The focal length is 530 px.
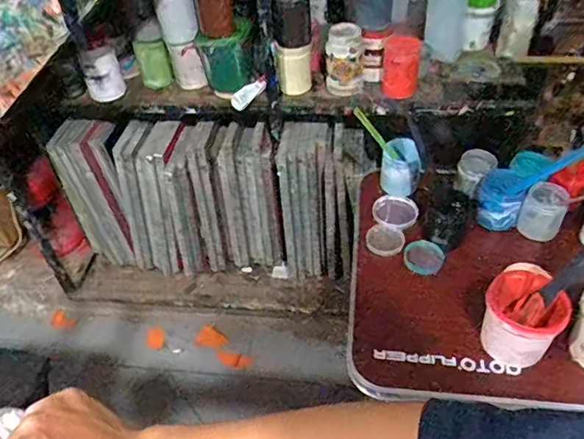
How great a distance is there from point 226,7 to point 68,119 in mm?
598

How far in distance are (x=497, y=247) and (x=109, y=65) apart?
1064mm

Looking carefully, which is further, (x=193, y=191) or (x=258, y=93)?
(x=193, y=191)

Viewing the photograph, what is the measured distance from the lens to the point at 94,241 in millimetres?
1867

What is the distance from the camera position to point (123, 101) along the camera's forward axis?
4.847 ft

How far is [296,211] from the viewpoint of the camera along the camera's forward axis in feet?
5.280

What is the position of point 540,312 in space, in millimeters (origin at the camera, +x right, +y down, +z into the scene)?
(417, 156, 895)

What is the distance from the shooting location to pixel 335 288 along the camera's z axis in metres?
1.772

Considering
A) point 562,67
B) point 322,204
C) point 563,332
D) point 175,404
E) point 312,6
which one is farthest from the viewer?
point 175,404

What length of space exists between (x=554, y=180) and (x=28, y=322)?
1.846 metres

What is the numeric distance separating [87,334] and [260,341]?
0.599m

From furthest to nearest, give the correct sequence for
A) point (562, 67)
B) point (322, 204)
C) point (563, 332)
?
point (322, 204), point (562, 67), point (563, 332)

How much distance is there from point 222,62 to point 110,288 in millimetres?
912

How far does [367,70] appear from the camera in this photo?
1.382 meters

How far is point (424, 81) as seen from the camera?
1376mm

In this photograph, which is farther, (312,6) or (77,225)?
(77,225)

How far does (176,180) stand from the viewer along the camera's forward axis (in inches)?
61.50

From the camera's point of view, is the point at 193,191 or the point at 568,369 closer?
the point at 568,369

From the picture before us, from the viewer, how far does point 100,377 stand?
185.1 cm

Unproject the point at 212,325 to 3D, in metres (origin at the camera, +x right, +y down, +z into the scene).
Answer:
(-0.274, 0.366, 1.852)

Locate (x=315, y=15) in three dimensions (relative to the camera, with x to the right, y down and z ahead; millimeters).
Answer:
(62, -529, 1386)

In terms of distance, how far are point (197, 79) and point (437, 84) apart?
633mm

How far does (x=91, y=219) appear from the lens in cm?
178.3
